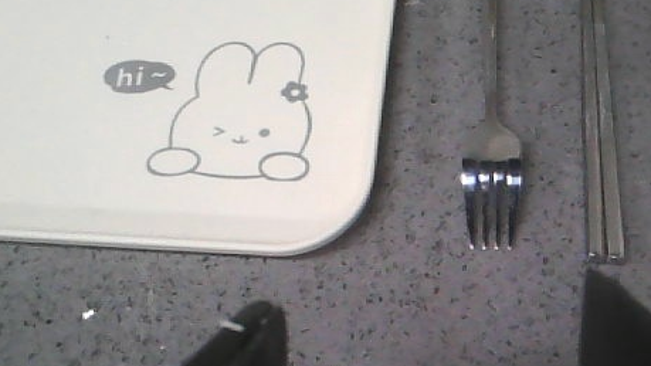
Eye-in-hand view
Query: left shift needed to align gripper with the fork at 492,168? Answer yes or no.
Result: No.
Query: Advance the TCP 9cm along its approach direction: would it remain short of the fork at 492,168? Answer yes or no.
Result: Yes.
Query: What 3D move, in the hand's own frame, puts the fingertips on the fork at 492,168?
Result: 2.4cm right, 3.4cm down, 16.6cm forward.
